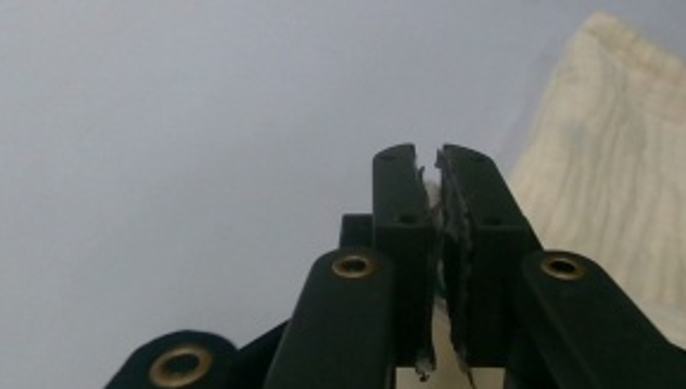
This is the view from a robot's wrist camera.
What distance is point [5, 200] from the camera at?
21.2 centimeters.
Find the distance between point [492, 43] and the camera.
24.8 centimeters.
Point [5, 314] is how far from the camera?
18.4 centimeters.
quick q: point [22, 162] farther from cam than point [202, 302]?
Yes.
Which is closer: point [426, 314], point [644, 10]?
Point [426, 314].
What distance separates point [492, 43] from point [5, 314]?
22.8 centimeters.
How far apart are point [5, 200] and point [22, 162] in real space, point to point?
1.9 centimeters.
